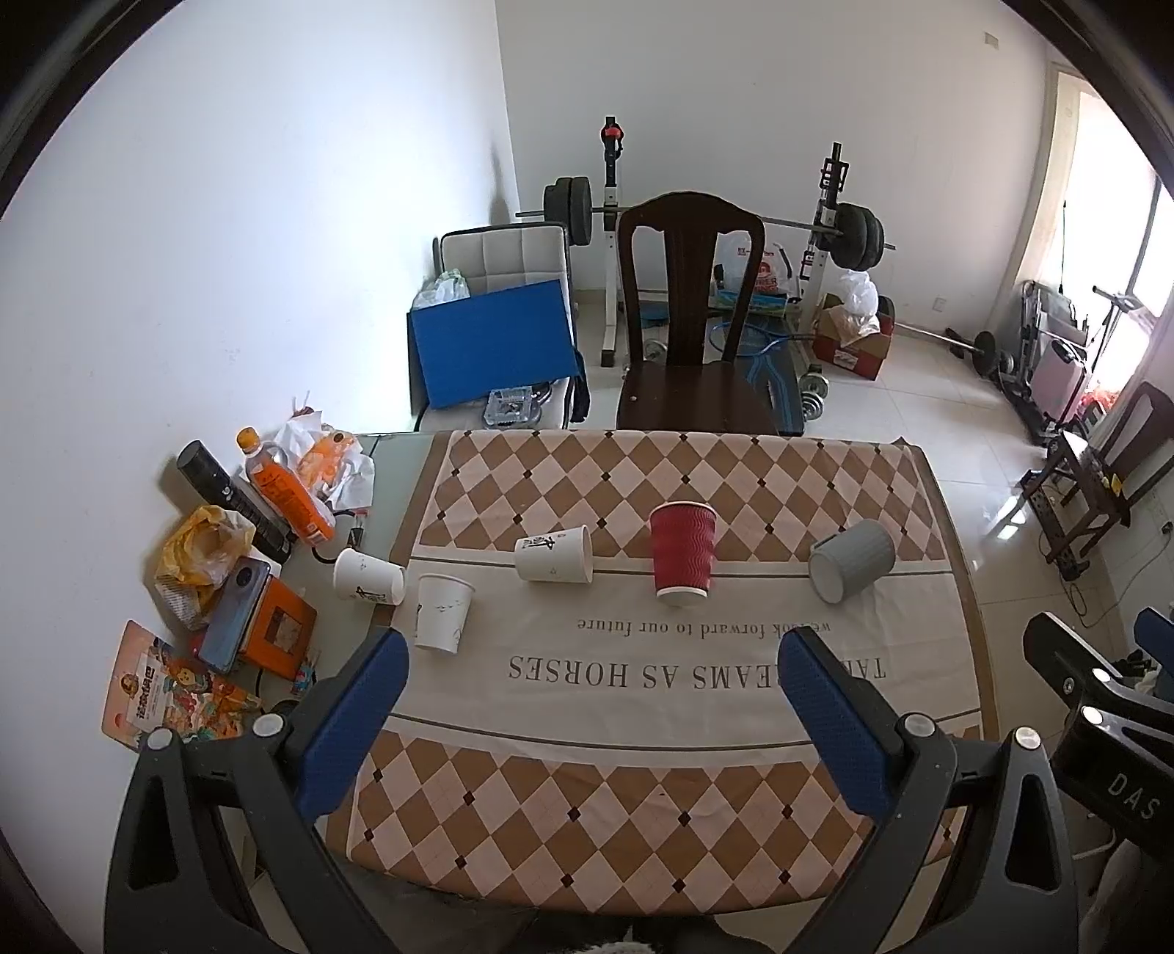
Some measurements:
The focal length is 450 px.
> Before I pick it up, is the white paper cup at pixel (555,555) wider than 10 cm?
no
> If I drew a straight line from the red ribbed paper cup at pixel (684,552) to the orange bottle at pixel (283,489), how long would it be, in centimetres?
55
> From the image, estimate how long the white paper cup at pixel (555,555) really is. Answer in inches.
4
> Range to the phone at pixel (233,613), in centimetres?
43
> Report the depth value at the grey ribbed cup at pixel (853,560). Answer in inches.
19
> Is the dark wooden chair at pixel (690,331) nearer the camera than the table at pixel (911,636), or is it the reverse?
table
